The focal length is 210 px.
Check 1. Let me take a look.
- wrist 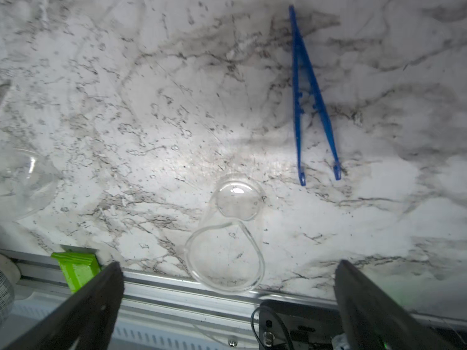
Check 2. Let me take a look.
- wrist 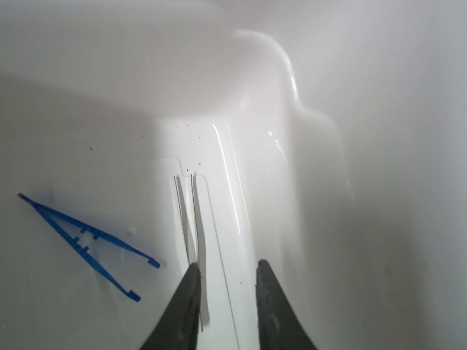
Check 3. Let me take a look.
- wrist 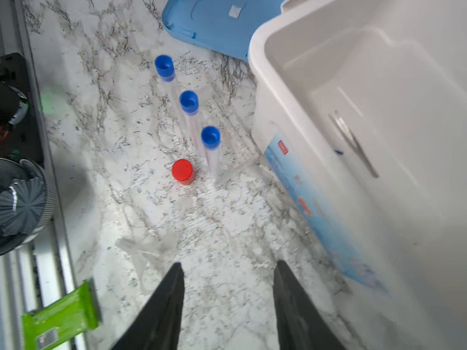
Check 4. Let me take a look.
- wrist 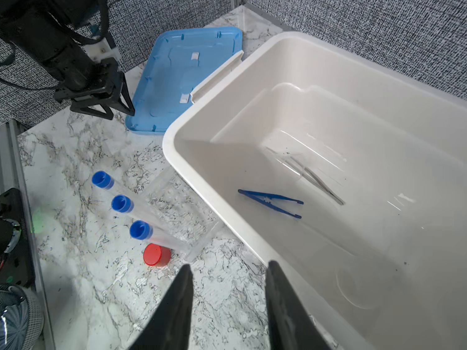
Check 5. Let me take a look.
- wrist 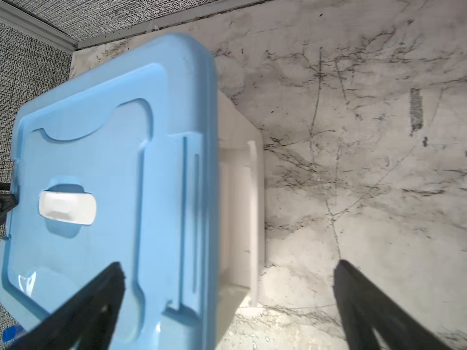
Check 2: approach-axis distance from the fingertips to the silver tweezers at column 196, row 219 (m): 0.080
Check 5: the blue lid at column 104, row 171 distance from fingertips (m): 0.127
